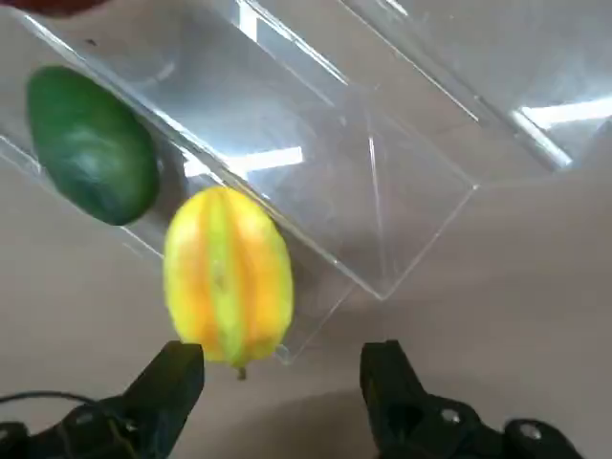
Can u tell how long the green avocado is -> ~9.4 centimetres
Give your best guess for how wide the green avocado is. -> ~5.6 centimetres
